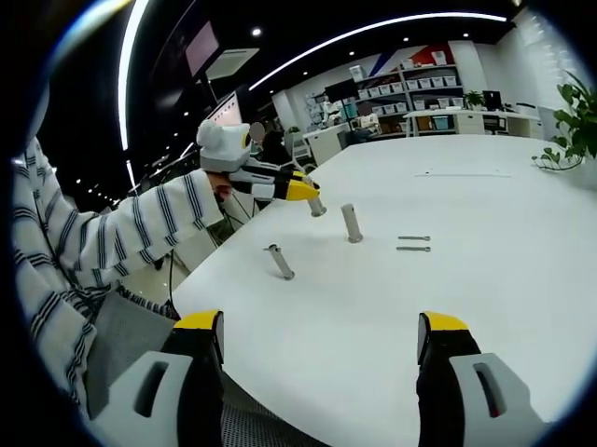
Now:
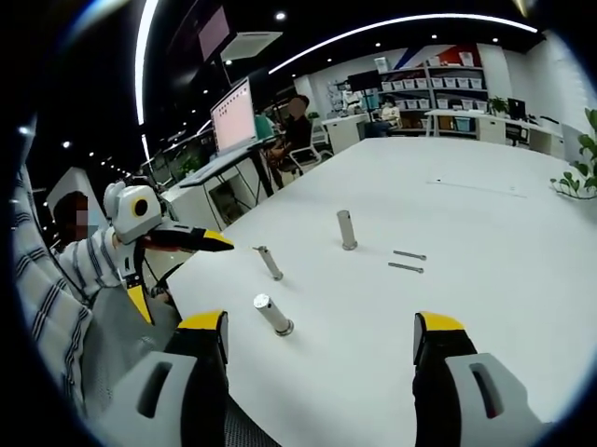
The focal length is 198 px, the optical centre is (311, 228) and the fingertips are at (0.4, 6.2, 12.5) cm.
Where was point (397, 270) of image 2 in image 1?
[404, 253]
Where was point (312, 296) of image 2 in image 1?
[325, 288]
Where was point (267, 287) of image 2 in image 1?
[277, 287]
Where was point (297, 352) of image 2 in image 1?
[305, 348]
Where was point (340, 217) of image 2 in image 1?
[344, 211]
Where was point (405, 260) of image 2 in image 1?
[410, 243]
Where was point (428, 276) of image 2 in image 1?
[434, 255]
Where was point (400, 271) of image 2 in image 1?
[407, 254]
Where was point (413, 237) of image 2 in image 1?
[414, 223]
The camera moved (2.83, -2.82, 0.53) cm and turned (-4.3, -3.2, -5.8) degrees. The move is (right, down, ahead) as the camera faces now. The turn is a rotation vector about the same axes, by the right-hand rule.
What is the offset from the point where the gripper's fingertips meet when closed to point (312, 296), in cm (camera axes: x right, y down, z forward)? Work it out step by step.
In image 1: (325, 288)
Lens distortion: small
Corrected for the turn = (325, 288) rotated by (4.3, 3.2, 5.8) degrees = (330, 274)
Parallax in y = 274 - 296 = -22 px
Pixels from centre = 274 - 228 = 46 px
Depth = (focal length * move down - pixels from centre * move ahead) / parallax = (198 * (-2.82) - 46 * 0.53) / (-22) = (-558.36 - 24.38) / (-22) = -582.74 / (-22) = 26.5 cm
Right of the camera ≈ 0.3 cm
Down from the camera ≈ 9.5 cm
Offset = (right, down, depth) - fingertips = (0.3, 9.5, 26.5) - (0.4, 6.2, 12.5) = (-0.1, 3.3, 14.0) cm
Between the fingers? no
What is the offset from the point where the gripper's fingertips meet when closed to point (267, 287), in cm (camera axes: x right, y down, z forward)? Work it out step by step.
In image 1: (277, 287)
Lens distortion: small
Corrected for the turn = (277, 287) rotated by (4.3, 3.2, 5.8) degrees = (284, 268)
Parallax in y = 268 - 287 = -19 px
Pixels from centre = 268 - 228 = 40 px
Depth = (focal length * move down - pixels from centre * move ahead) / parallax = (198 * (-2.82) - 40 * 0.53) / (-19) = (-558.36 - 21.2) / (-19) = -579.56 / (-19) = 30.5 cm
Right of the camera ≈ -7.1 cm
Down from the camera ≈ 9.5 cm
Offset = (right, down, depth) - fingertips = (-7.1, 9.5, 30.5) - (0.4, 6.2, 12.5) = (-7.5, 3.3, 18.0) cm
Between the fingers? no
